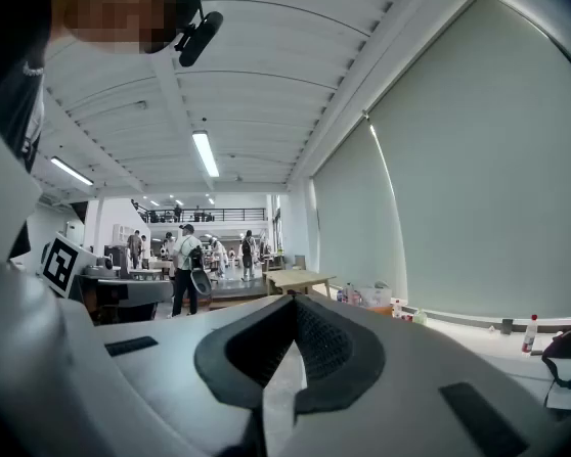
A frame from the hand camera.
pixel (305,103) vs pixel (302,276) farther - pixel (302,276)
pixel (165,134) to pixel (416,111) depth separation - 0.99m
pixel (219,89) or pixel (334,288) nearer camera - pixel (219,89)
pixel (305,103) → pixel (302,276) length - 2.33m
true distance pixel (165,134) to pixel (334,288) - 3.65m
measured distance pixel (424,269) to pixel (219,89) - 2.67m
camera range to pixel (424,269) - 0.97m
